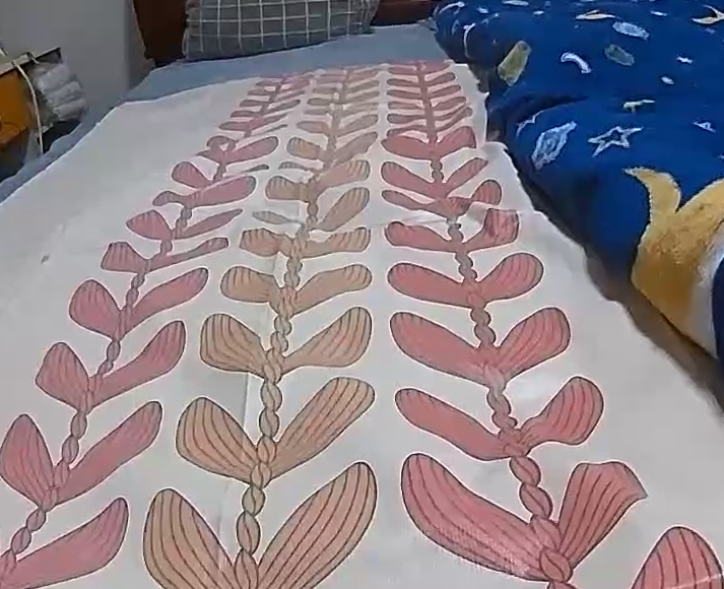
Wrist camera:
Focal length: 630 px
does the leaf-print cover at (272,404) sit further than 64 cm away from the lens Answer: No.
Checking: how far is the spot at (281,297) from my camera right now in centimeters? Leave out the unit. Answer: 40.3
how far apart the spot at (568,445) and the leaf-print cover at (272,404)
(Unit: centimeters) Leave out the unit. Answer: 14.6
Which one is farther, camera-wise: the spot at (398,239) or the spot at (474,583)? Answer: spot at (398,239)
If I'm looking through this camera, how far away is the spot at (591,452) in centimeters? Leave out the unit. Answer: 25.5
